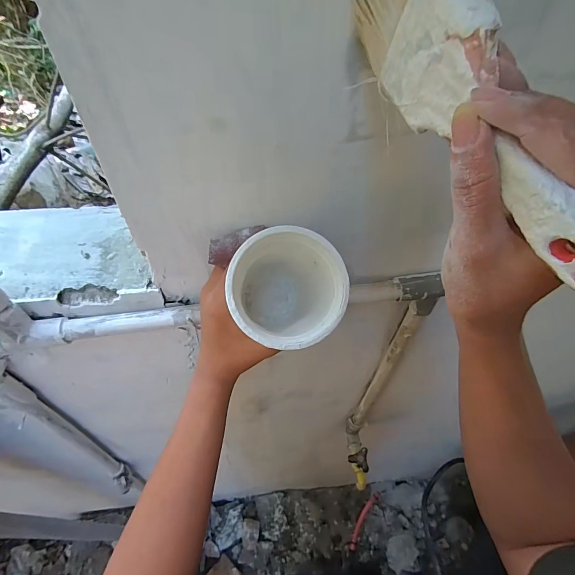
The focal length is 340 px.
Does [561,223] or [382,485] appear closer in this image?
[561,223]

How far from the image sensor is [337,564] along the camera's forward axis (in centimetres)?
125.1

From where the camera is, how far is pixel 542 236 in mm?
150

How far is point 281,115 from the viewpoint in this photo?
9.76 inches

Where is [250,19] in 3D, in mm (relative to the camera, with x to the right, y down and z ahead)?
(-22, -159, 205)

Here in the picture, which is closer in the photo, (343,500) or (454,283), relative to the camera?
(454,283)

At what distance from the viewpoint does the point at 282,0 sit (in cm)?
19.9

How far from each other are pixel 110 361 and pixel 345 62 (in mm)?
432

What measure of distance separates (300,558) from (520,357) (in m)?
1.381

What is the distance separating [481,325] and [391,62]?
15.9 cm

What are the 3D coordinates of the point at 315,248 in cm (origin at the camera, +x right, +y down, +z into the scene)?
(2.2, -3.0, 26.7)

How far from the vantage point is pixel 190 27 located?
0.203 metres

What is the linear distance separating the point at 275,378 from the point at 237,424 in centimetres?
21.9

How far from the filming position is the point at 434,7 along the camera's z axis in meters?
0.155

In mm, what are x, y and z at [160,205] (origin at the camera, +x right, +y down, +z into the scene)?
(-106, -69, 287)

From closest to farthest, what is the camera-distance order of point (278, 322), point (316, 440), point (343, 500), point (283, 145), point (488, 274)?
point (488, 274) < point (283, 145) < point (278, 322) < point (316, 440) < point (343, 500)

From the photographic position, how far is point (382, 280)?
0.390 m

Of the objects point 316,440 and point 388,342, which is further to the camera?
point 316,440

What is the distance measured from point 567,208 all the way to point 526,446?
18.9cm

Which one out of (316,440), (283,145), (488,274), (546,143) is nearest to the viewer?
(546,143)

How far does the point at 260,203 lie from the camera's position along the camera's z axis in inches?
12.00

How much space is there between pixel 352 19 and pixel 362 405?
2.055 feet

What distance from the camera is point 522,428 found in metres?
0.240
